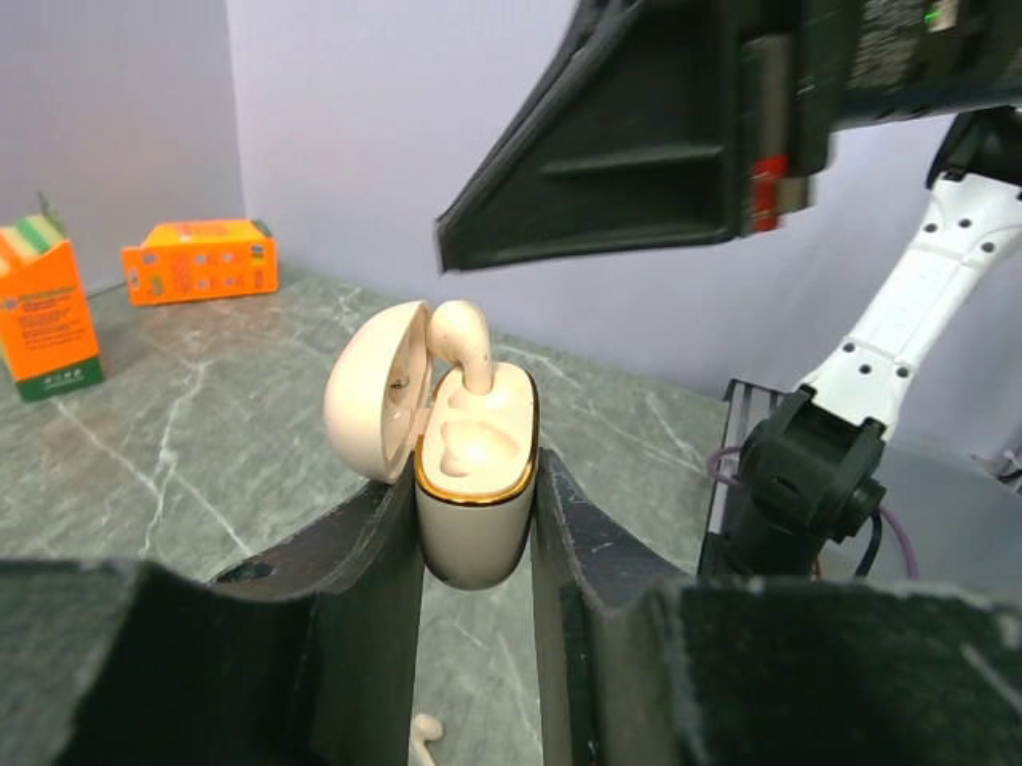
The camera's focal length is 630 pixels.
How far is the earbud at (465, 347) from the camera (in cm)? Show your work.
Actual size: about 1.3 cm
Opposite edges: (432, 351), (490, 345)
Size in pixels = sqrt((490 - 432)^2 + (351 - 345)^2) = 58 px
Depth = focal length * actual size / size in pixels = 630 * 1.3 / 58 = 14.1 cm
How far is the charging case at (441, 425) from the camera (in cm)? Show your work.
Actual size: about 5.0 cm
Opposite edges: (363, 327), (526, 530)
Size in pixels = sqrt((526 - 363)^2 + (530 - 327)^2) = 260 px
Depth = focal length * actual size / size in pixels = 630 * 5.0 / 260 = 12.1 cm
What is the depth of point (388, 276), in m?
0.856
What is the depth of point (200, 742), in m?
0.046
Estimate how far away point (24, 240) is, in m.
0.517
